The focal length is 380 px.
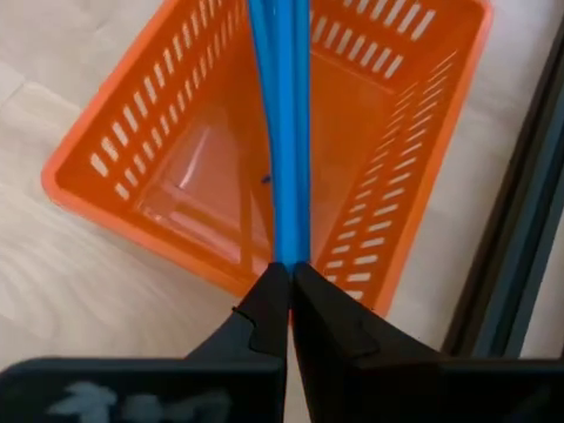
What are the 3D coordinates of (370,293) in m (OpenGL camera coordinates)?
(0.030, -0.028, -0.134)

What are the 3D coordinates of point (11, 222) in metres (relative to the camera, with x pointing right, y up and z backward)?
(-0.120, -0.005, -0.157)

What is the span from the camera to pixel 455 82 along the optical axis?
159mm

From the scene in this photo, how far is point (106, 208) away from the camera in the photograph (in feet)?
0.47

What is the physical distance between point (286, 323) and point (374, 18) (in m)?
0.17

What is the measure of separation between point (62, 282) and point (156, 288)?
0.132ft

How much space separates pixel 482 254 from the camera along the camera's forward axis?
0.20 metres

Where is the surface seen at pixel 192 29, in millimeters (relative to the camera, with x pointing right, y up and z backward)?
(-37, 75, -154)

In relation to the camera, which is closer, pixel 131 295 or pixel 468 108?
pixel 131 295

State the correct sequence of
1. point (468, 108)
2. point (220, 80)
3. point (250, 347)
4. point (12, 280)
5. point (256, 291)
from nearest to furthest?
1. point (250, 347)
2. point (256, 291)
3. point (12, 280)
4. point (220, 80)
5. point (468, 108)

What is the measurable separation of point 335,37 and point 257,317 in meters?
0.18

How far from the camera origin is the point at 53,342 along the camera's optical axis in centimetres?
14.9

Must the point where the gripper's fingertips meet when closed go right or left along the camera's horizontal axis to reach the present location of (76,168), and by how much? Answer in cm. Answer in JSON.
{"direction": "left", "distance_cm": 7.0}

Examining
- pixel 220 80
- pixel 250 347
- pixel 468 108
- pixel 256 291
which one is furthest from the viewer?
pixel 468 108

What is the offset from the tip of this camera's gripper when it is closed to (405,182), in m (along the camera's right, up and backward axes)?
(0.047, 0.030, -0.043)

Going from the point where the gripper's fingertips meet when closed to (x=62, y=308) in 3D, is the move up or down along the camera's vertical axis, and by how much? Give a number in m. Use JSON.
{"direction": "down", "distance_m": 0.022}

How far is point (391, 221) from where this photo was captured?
146mm

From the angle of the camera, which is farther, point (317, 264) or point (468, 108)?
point (468, 108)

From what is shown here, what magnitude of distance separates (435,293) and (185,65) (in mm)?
161

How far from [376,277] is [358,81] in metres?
0.12

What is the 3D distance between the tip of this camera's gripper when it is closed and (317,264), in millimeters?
75

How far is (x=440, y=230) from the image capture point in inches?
8.03

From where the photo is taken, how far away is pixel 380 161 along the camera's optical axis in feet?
0.62

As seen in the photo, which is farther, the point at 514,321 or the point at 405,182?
the point at 514,321

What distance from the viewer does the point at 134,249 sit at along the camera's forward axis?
0.548ft

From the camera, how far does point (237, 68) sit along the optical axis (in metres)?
0.20

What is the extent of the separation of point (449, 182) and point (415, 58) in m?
0.07
